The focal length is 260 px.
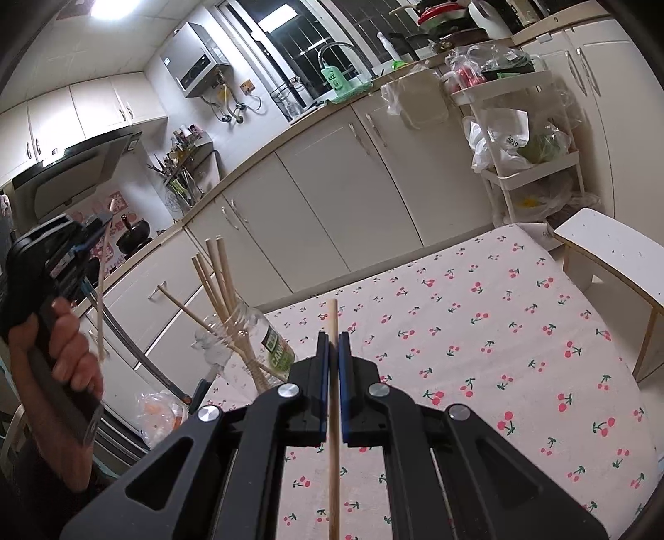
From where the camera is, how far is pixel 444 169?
832 millimetres

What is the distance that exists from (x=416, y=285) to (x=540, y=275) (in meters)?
0.155

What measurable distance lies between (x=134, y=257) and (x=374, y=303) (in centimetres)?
124.3

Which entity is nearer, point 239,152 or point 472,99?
point 472,99

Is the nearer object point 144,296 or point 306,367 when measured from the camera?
point 306,367

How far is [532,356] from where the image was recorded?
150 mm

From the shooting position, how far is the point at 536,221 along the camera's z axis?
2.125 ft

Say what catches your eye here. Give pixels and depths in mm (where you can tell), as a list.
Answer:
- glass jar (249, 345)
- cherry-print tablecloth (498, 331): 190 mm

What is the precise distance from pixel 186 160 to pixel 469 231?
5.968 feet

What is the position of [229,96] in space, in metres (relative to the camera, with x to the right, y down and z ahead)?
(-0.701, -1.228, 1.291)

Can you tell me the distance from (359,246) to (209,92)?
1.525 meters

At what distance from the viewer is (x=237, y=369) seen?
233mm

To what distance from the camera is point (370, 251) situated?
1138 mm

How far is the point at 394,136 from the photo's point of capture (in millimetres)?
811

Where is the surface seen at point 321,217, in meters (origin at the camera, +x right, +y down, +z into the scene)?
(-0.052, -0.268, 1.085)

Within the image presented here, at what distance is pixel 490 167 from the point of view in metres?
0.659

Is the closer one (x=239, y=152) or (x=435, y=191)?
(x=435, y=191)

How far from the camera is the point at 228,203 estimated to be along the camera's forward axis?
1156 millimetres
